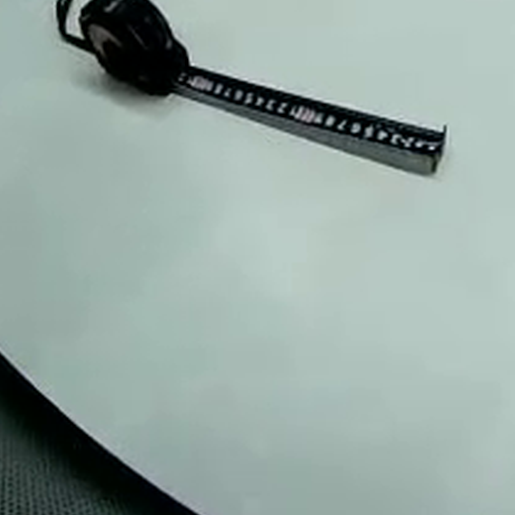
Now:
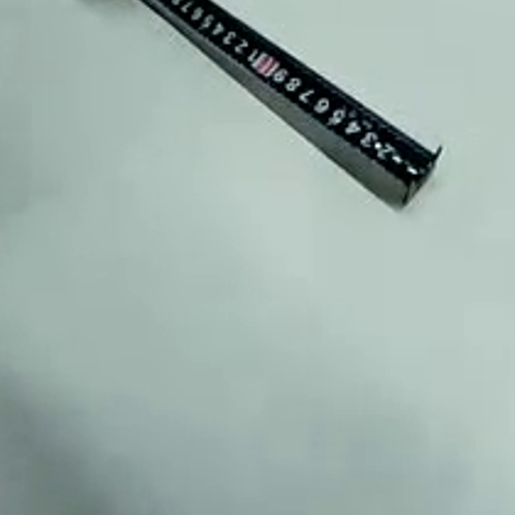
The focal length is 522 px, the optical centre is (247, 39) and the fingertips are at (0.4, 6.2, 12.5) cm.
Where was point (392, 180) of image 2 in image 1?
[422, 159]
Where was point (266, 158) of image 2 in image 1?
[327, 175]
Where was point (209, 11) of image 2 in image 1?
[248, 90]
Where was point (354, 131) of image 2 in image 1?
[384, 136]
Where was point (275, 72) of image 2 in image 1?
[314, 116]
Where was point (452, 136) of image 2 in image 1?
[449, 122]
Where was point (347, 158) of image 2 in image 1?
[384, 155]
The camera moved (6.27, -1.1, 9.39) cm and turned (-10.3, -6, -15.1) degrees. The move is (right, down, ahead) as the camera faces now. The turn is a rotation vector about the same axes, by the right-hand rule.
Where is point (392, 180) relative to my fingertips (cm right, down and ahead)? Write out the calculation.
Match in image 1: (422, 159)
Lens distortion: too large to triangulate
Estimated depth ≈ 21.7 cm
Right of the camera ≈ 6.4 cm
Down from the camera ≈ 6.2 cm
From the fingertips = (right, down, depth) - fingertips = (6.4, 6.2, 21.7) - (0.4, 6.2, 12.5) = (6.0, 0.0, 9.2) cm
Between the fingers? no
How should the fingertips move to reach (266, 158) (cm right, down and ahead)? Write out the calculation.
Match in image 1: (327, 175)
Lens distortion: small
Without the rotation = (327, 175) rotated by (10.3, 6, 15.1) degrees = (354, 104)
Disparity in x = 354 - 266 = 88 px
Pixels from centre = 354 - 247 = 107 px
Depth = (focal length * move right - pixels from centre * move ahead) / disparity = (522 * 6.27 - 107 * 9.39) / 88 = (3272.94 - 1004.73) / 88 = 2268.21 / 88 = 25.8 cm
Right of the camera = (x - centre x) * depth / focal length = (266 - 247) * 25.8 / 522 = 0.9 cm
Down from the camera = (y - centre y) * depth / focal length = (158 - 39) * 25.8 / 522 = 5.9 cm
From the fingertips = (right, down, depth) - fingertips = (0.9, 5.9, 25.8) - (0.4, 6.2, 12.5) = (0.5, -0.3, 13.3) cm
Between the fingers? no
